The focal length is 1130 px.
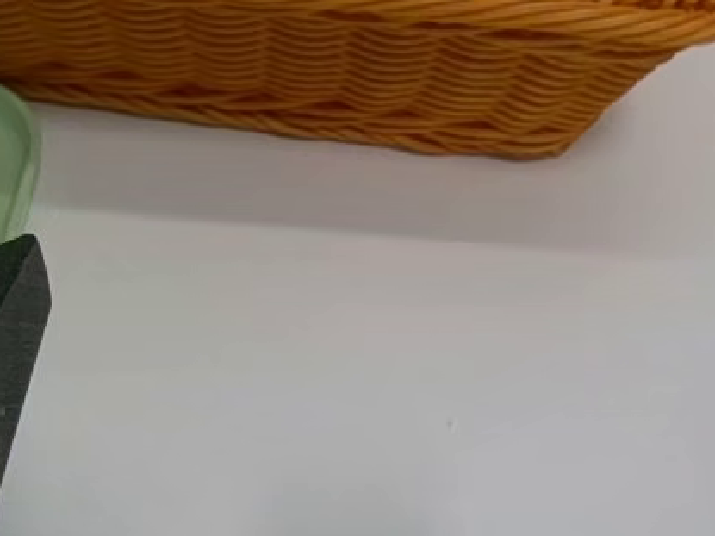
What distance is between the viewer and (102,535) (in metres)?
0.28

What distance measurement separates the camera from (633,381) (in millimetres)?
337

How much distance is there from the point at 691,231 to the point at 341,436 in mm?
153

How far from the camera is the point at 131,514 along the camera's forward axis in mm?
287

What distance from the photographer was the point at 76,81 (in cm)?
37.4

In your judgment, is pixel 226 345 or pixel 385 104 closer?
pixel 226 345

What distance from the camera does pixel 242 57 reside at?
350mm

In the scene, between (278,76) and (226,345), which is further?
(278,76)

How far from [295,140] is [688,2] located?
139 mm

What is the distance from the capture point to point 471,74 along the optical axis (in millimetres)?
346

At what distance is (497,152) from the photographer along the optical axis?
39.3 cm

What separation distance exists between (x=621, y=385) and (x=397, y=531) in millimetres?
88

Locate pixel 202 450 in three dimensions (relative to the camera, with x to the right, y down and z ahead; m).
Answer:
(-0.042, 0.050, 0.302)

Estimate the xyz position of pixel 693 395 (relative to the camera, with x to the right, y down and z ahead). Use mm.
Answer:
(102, 39, 337)

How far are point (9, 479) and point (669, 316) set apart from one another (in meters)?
0.21

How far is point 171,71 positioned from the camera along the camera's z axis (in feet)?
1.19

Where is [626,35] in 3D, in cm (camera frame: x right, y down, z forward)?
(7.4, -6.4, 31.1)

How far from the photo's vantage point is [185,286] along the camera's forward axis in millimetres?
341

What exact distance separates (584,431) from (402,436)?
0.178 feet

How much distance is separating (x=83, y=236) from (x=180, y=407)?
70mm
